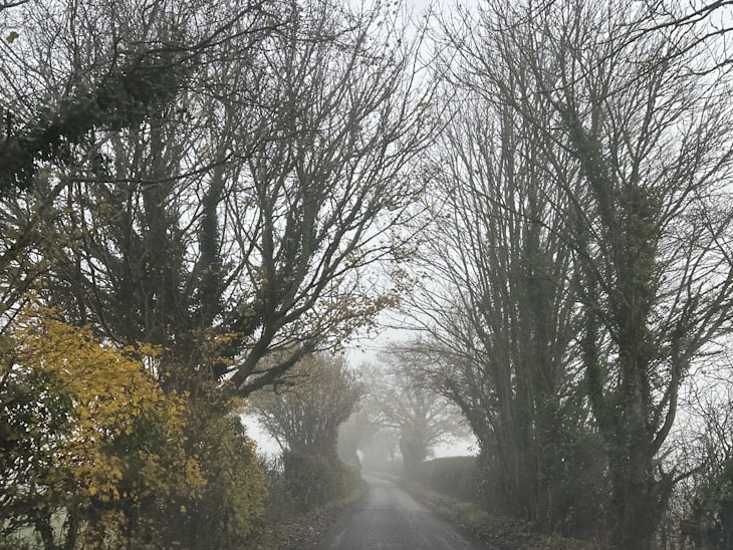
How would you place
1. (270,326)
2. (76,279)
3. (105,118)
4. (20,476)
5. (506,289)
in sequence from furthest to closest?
1. (506,289)
2. (270,326)
3. (76,279)
4. (105,118)
5. (20,476)

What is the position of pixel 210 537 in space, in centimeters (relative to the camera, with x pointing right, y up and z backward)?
(-250, -422, -1126)

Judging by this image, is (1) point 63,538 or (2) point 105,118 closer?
(1) point 63,538

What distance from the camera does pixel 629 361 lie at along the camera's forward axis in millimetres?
11293

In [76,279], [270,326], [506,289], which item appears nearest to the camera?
[76,279]

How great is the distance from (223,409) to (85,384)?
562cm

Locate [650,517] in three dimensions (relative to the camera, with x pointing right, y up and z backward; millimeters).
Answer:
(4456, -3804, -10622)

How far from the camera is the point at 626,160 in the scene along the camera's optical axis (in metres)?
12.5

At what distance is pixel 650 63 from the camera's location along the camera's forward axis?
7.82m

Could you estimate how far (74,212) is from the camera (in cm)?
787

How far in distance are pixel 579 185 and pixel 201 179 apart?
8049 mm

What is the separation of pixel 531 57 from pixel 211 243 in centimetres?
732

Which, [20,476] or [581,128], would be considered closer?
[20,476]

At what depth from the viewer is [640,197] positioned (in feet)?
37.6

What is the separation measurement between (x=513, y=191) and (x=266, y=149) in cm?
697

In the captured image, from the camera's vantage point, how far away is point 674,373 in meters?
11.0

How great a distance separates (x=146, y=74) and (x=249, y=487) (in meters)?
8.01

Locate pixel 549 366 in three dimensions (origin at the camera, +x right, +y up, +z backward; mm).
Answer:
(4404, -2202, -16330)

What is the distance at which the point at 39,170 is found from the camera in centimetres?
687

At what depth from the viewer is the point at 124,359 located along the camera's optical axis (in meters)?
6.80

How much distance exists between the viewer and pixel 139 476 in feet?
24.4

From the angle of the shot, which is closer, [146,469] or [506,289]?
[146,469]

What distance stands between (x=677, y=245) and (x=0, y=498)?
1152cm
